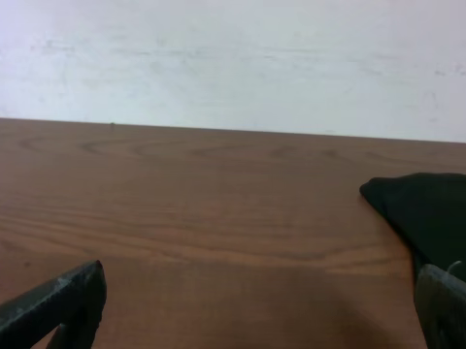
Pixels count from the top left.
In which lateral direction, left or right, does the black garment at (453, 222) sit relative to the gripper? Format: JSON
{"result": "right"}
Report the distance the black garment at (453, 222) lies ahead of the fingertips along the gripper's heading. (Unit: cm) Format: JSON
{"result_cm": 23.3}
